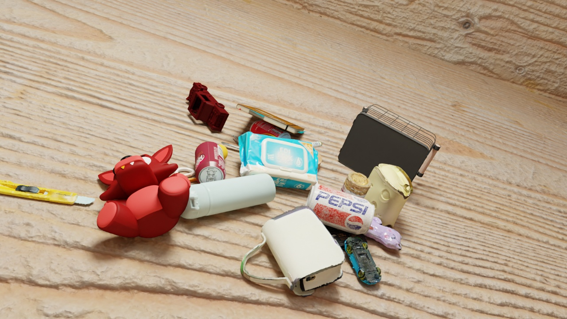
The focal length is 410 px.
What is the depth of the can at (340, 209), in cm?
86.2
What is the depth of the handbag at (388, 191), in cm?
96.8
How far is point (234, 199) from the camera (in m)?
0.792
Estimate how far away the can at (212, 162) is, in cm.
88.4
